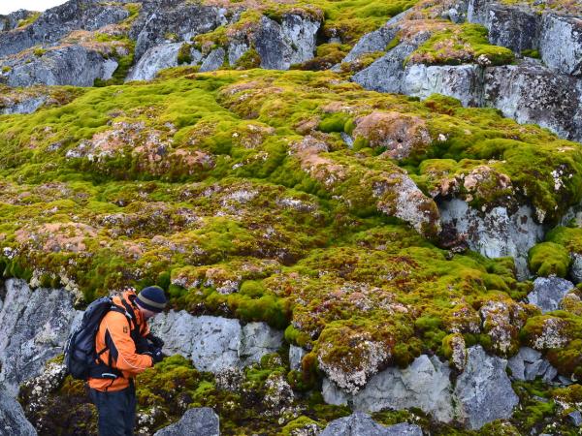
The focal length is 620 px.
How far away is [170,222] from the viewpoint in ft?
73.9

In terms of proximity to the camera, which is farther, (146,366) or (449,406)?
(449,406)

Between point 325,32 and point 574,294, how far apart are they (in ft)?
114

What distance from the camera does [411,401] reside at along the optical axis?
15.1 m

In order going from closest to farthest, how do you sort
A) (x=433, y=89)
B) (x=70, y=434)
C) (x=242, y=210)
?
(x=70, y=434) → (x=242, y=210) → (x=433, y=89)

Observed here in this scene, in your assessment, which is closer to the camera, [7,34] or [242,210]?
[242,210]

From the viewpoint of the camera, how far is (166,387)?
15708 mm

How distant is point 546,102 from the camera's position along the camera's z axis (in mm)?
29651

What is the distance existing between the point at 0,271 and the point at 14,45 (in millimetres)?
55776

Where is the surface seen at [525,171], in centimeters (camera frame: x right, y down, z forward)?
(888, -178, 2335)

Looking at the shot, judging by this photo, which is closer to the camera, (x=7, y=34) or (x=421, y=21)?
(x=421, y=21)

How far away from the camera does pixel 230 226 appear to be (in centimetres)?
2180

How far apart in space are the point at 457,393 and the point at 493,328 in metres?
2.41

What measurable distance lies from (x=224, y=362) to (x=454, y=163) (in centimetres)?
1266

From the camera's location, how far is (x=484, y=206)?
71.6ft

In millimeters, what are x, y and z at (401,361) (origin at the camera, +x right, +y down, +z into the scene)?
(2753, 3603, 15408)

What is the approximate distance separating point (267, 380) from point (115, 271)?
20.6 feet

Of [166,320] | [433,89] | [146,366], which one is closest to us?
[146,366]

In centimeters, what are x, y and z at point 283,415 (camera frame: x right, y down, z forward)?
(-18, 476, 1487)

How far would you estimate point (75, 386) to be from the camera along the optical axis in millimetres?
16073

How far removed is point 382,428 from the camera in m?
13.7

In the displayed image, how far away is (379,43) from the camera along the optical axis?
41.3m

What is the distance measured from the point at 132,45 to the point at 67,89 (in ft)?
47.2
